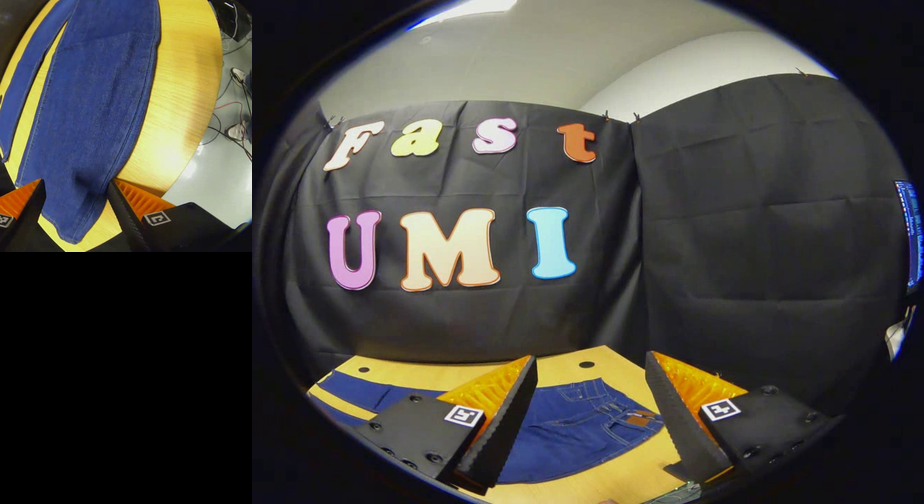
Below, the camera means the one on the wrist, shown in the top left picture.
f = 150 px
range to point (127, 33): 0.16 m
range offset point (36, 175) behind the yellow wooden table at (187, 69): 0.08 m
camera depth of point (137, 125): 0.14 m
depth reading for point (58, 25): 0.24 m
camera-to-point (93, 190) distance: 0.15 m
d(point (127, 33), the yellow wooden table at (187, 69)): 0.09 m
point (93, 190) to point (153, 27) dist: 0.23 m
